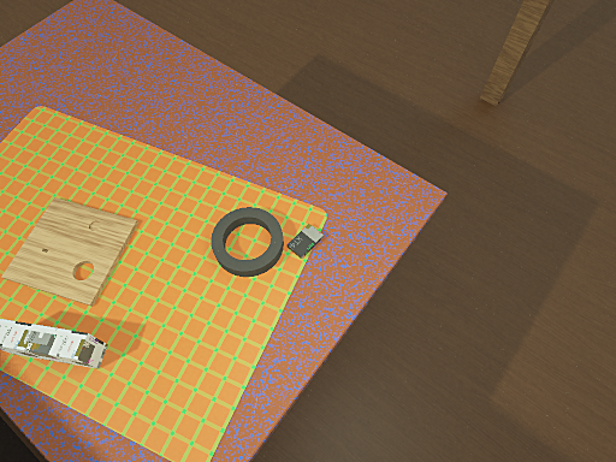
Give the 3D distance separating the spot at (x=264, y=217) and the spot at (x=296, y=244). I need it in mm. 69
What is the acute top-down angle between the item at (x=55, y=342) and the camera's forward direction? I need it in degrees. 79
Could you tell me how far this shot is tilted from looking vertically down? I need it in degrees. 28
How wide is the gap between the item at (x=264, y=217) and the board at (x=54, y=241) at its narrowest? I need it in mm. 135
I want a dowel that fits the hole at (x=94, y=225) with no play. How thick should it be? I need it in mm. 19
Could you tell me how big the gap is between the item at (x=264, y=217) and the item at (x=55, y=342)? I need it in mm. 196
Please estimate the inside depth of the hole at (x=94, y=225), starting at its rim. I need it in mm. 3
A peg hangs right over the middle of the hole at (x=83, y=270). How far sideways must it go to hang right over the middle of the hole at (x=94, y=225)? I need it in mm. 79
